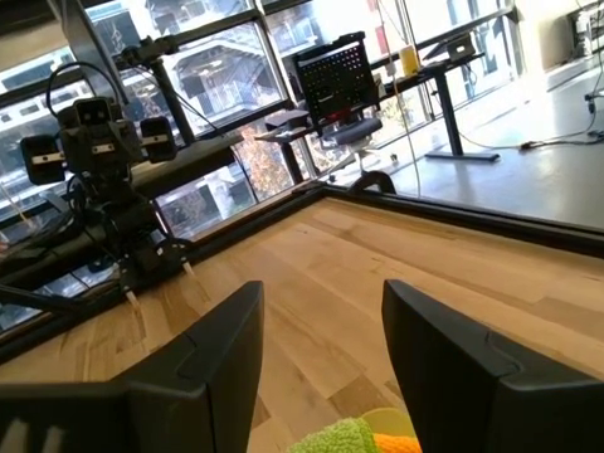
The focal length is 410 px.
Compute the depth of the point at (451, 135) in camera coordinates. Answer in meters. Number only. 3.41
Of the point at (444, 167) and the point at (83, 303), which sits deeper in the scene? point at (444, 167)
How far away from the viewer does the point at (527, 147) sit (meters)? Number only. 3.16
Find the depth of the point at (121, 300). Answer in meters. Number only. 0.71
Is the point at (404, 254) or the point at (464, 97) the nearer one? point at (404, 254)
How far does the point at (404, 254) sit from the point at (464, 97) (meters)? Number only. 4.52
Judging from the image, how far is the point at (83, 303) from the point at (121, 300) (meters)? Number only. 0.06
